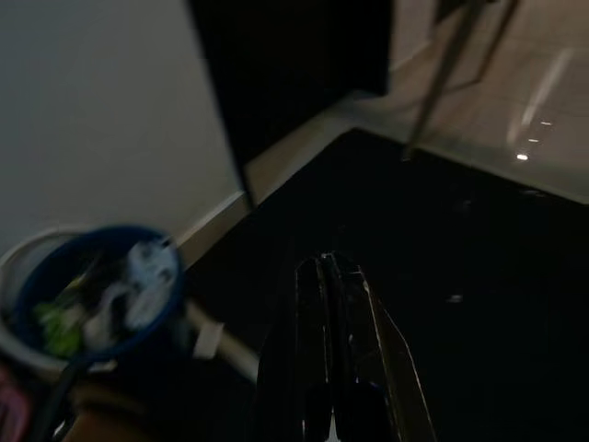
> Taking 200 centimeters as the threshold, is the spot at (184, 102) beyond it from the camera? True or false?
false
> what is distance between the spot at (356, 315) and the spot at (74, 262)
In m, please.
about 0.839 meters
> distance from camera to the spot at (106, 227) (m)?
about 0.781 meters
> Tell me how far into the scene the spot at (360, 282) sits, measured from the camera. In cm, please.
about 8.3 centimeters
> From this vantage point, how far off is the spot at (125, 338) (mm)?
about 680 millimeters
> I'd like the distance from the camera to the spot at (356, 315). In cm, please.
about 7.5 centimeters
